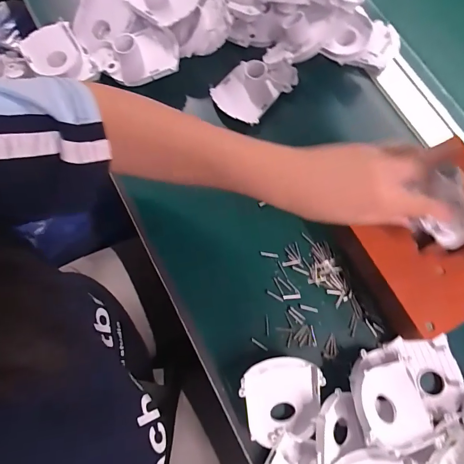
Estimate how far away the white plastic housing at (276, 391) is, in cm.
33.6
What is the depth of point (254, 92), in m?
0.44
